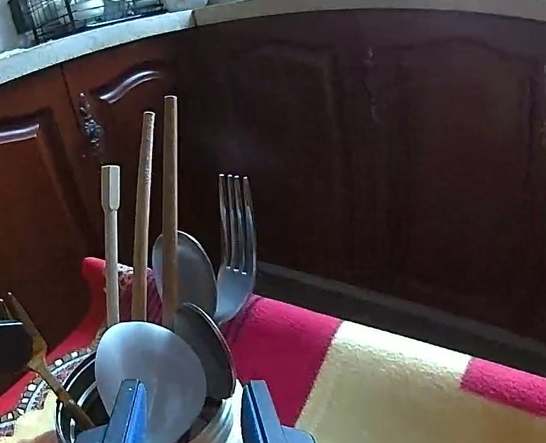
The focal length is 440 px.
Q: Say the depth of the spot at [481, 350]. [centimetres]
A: 93 centimetres
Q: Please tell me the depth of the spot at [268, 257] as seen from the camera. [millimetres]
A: 1258 millimetres
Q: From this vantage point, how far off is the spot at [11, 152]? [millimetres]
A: 668 millimetres
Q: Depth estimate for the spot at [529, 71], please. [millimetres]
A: 674 millimetres
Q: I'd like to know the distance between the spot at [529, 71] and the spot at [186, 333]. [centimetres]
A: 79 centimetres
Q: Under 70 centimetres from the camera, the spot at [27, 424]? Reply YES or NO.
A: YES
